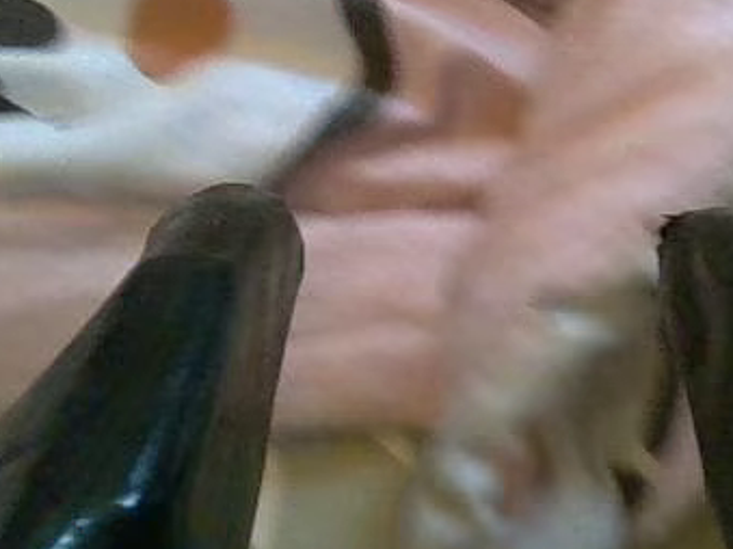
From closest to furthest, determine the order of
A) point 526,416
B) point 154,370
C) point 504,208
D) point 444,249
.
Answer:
point 154,370
point 526,416
point 504,208
point 444,249

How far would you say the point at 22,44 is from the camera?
7.93 inches

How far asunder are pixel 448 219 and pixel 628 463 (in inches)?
2.44

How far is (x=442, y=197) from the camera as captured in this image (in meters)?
0.19

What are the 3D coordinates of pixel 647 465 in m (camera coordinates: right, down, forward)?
(0.054, 0.037, 0.168)

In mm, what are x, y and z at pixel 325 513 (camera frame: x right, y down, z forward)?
(-9, 50, 189)

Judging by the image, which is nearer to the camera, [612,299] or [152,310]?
[152,310]

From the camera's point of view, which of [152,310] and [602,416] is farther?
[602,416]

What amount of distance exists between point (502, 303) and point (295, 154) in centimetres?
6.8

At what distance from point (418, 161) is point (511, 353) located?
6.8cm

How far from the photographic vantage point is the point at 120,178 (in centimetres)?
18.5

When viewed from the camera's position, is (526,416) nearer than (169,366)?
No

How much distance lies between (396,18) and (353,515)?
0.11 m

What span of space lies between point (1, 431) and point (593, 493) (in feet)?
0.39

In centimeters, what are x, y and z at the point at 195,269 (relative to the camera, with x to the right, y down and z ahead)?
(-1.5, -0.1, 7.5)

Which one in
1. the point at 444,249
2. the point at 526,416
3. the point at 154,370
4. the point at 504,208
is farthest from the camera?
the point at 444,249

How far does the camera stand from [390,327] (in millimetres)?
181

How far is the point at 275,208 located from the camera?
0.09 meters

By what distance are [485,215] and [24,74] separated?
10.9 centimetres

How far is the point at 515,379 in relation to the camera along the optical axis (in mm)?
136

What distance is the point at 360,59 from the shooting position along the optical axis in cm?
19.7

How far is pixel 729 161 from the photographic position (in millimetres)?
143

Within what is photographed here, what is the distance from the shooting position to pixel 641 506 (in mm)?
170
